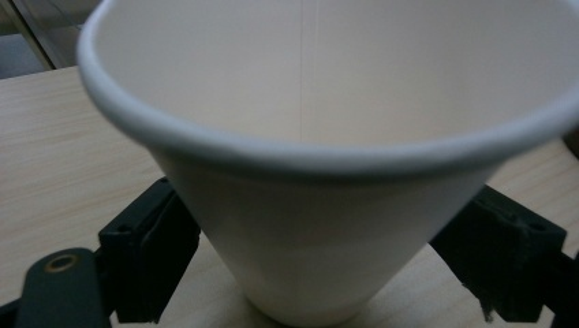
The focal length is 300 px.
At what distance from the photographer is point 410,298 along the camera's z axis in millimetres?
125

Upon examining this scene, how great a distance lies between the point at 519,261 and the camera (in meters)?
0.064

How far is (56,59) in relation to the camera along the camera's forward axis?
1.176 metres

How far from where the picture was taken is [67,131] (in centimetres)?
20.5

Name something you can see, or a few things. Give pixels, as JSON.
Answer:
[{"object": "cup", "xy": [321, 205]}]

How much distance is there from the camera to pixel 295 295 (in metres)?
0.070

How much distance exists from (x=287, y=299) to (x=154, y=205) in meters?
0.041

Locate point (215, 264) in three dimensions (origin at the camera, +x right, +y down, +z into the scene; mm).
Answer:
(-34, 46, 136)

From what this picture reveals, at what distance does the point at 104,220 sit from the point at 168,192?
0.100m

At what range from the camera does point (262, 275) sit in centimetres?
6.4

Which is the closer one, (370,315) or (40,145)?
(370,315)

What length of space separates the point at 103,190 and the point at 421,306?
0.566ft

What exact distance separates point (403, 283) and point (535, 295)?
0.068 metres

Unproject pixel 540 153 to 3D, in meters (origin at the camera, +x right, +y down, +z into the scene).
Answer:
(0.156, -0.007, 0.183)

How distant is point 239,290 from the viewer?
128mm

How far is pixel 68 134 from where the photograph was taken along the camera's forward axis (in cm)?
20.2

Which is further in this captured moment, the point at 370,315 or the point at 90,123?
the point at 90,123

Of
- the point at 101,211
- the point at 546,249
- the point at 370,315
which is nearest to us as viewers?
the point at 546,249
